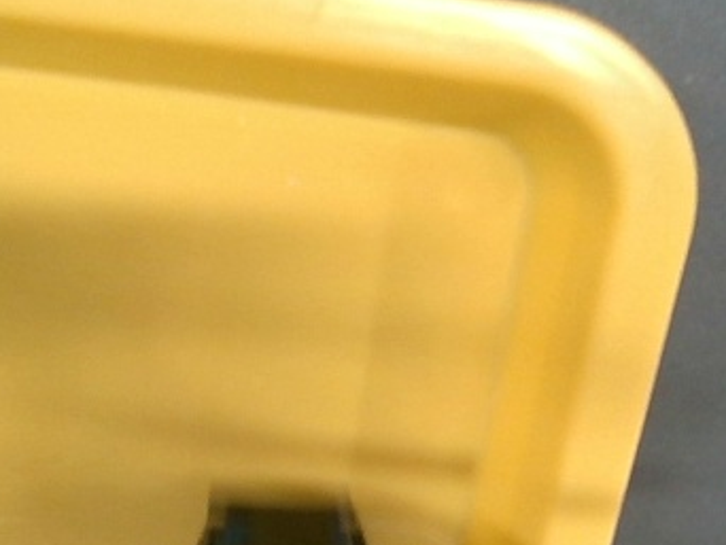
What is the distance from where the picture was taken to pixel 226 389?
186 millimetres

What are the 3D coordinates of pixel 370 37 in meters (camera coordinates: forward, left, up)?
(0.153, -0.001, 0.043)

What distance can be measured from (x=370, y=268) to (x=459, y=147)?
0.032 meters

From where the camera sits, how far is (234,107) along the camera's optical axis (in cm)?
17.3

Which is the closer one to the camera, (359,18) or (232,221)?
(359,18)

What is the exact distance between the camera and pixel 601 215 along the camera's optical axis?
164 mm

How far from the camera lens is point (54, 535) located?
0.191 metres

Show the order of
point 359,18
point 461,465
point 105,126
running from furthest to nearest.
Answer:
point 461,465
point 105,126
point 359,18

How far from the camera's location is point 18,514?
0.189 meters

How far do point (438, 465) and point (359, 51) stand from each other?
9.6 cm

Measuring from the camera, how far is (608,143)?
0.520ft

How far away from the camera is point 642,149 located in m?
0.154

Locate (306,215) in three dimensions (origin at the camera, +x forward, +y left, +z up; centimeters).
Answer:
(17.9, 1.2, 1.2)

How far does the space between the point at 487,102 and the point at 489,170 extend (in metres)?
0.016

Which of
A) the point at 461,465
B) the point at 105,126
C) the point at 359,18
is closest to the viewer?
the point at 359,18

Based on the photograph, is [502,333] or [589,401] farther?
[502,333]

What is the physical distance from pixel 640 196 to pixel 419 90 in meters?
0.047

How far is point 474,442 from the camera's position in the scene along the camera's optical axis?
19.2 cm

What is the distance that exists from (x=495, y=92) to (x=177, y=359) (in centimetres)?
8.9

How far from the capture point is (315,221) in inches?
7.06

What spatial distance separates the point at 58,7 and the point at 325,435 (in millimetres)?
106

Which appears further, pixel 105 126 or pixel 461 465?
pixel 461 465

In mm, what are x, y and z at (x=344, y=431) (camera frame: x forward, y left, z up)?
(190, 4, -37)
